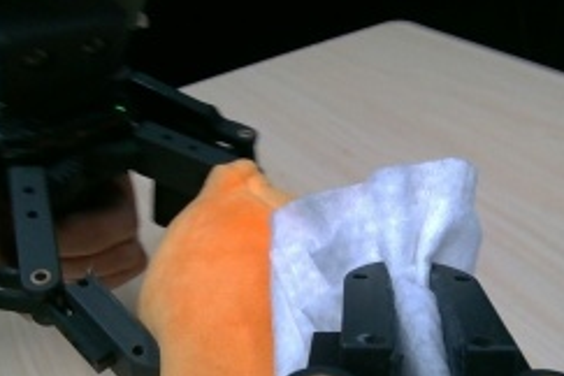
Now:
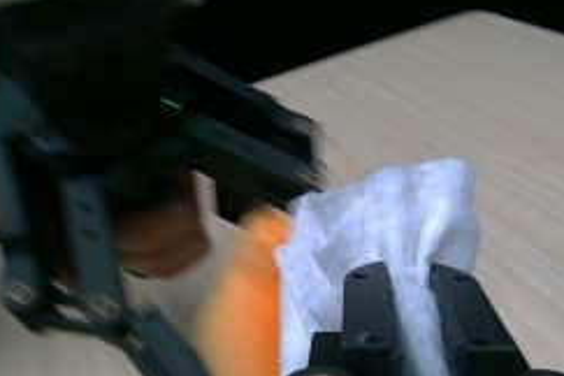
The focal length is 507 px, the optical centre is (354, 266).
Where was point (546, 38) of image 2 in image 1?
[460, 50]
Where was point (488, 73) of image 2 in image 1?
[404, 81]
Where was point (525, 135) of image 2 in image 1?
[434, 141]
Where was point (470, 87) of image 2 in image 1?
[386, 94]
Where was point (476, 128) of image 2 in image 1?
[390, 134]
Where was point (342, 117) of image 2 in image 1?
[261, 122]
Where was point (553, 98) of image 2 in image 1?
[462, 106]
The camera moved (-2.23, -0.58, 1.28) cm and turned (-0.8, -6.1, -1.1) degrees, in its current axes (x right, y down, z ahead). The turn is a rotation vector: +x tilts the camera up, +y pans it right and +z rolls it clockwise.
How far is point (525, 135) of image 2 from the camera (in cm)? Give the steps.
Match in image 1: (434, 141)
Lens distortion: small
Without the rotation = (434, 141) rotated by (0.8, 6.1, 1.1) degrees = (493, 133)
Disparity in x = 493 − 525 = -32 px
Pixels from centre = 493 − 354 = 139 px
Depth = (focal length × move right − pixels from centre × move ahead) / disparity = (507 × (-2.23) − 139 × 1.28) / (-32) = (-1130.61 − 177.92) / (-32) = -1308.53 / (-32) = 40.9 cm
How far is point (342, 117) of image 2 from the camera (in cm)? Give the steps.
Match in image 1: (261, 122)
Lens distortion: small
Without the rotation = (261, 122) rotated by (0.8, 6.1, 1.1) degrees = (318, 115)
Disparity in x = 318 − 342 = -24 px
Pixels from centre = 318 − 354 = -36 px
Depth = (focal length × move right − pixels from centre × move ahead) / disparity = (507 × (-2.23) − (-36) × 1.28) / (-24) = (-1130.61 − (-46.08)) / (-24) = -1084.53 / (-24) = 45.2 cm
